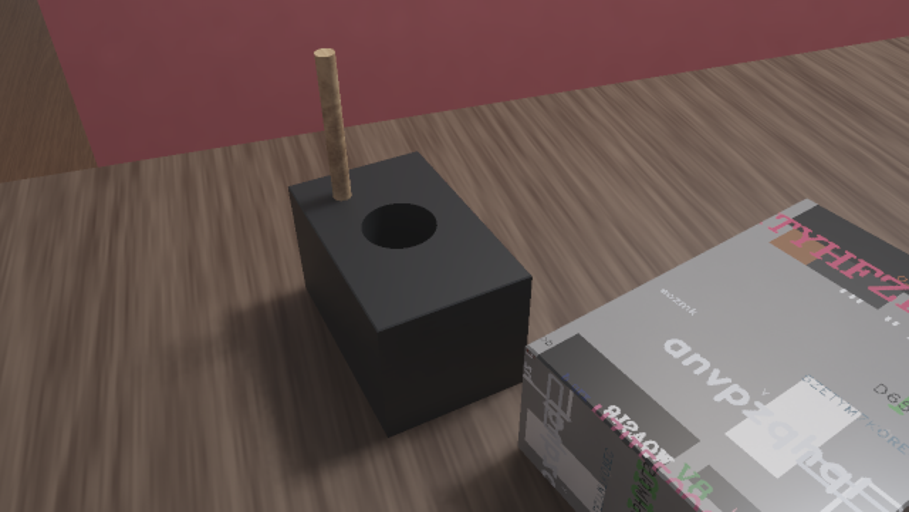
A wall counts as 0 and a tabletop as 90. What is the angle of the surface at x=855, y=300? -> 90°
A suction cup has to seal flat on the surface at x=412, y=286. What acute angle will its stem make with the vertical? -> 0°
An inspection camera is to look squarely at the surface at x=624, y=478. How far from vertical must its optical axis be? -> 90°
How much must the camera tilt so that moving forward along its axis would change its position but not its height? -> 39°
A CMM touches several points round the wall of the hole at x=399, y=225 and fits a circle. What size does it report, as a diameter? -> 2.9 cm
